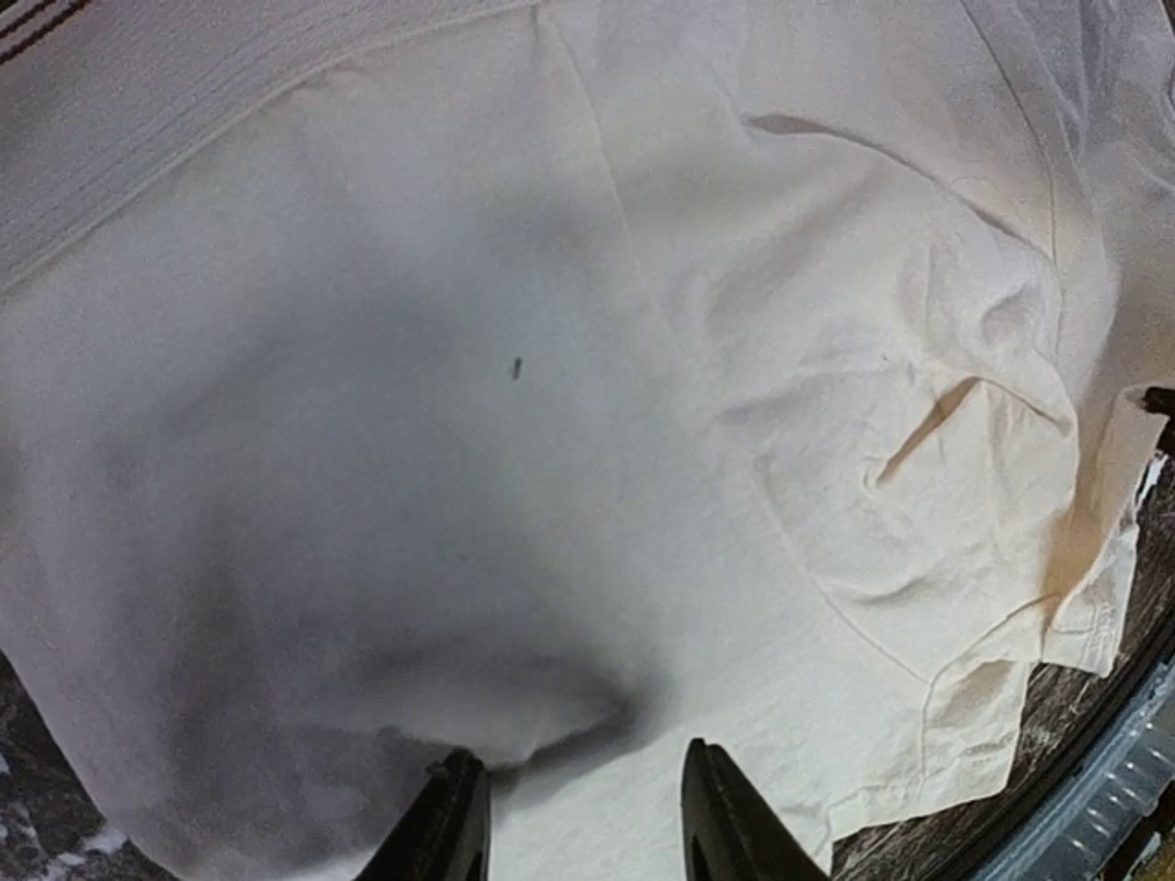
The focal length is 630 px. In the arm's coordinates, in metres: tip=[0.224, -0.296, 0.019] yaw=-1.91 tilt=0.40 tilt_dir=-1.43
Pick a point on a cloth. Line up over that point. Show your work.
Cloth: pixel (564, 390)
Where the gripper would land: (570, 749)
Error right in the image ≈ 0.001 m
Error up in the image ≈ 0.062 m
Image right, in the arm's axes = (cos(yaw), sin(yaw)) = (cos(-1.91), sin(-1.91)) = (-0.333, -0.943)
Image up, in the arm's axes = (-sin(yaw), cos(yaw)) = (0.943, -0.333)
Move = error right · image right + error up · image up = 0.001 · (-0.333, -0.943) + 0.062 · (0.943, -0.333) = (0.058, -0.022) m
New position = tip + move = (0.224, -0.296) + (0.058, -0.022) = (0.282, -0.318) m
Length of the move = √(0.058² + (-0.022)²) = 0.062 m
Lined up before moving (within 0.02 m)? 0.062 ≥ 0.02, so no
